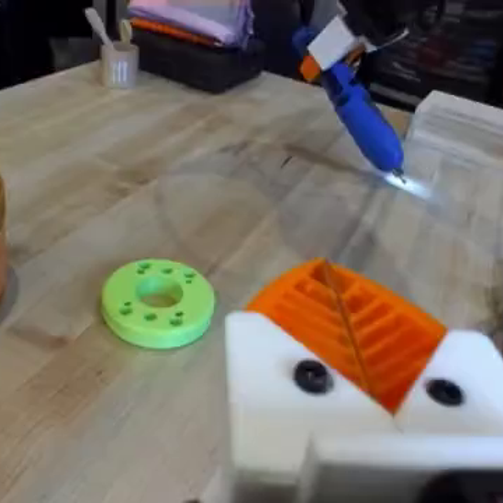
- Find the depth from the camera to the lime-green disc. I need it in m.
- 0.407 m.
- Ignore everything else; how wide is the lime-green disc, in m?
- 0.085 m.
